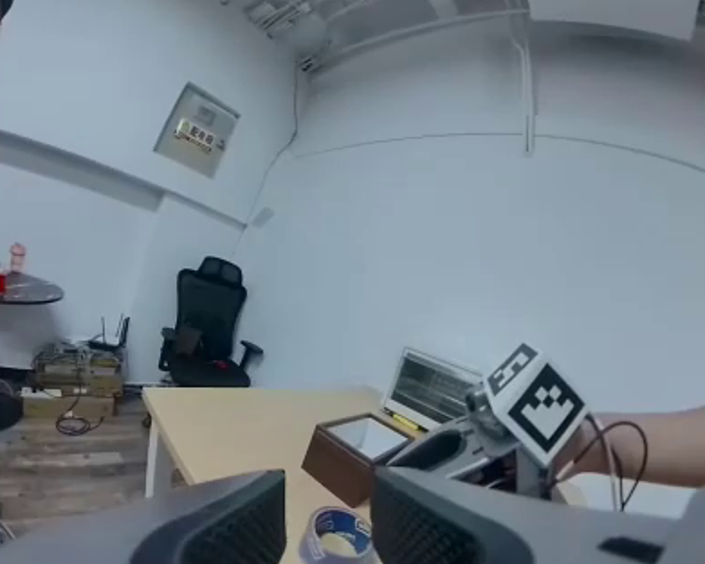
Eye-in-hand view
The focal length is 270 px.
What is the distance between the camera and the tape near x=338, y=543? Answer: 10.4 in
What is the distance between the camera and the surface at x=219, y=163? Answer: 70.5 in
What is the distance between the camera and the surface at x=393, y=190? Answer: 58.1 in
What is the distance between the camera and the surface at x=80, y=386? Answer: 41.3 in
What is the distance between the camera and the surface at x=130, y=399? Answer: 55.5 in
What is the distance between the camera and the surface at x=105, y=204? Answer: 51.4 in
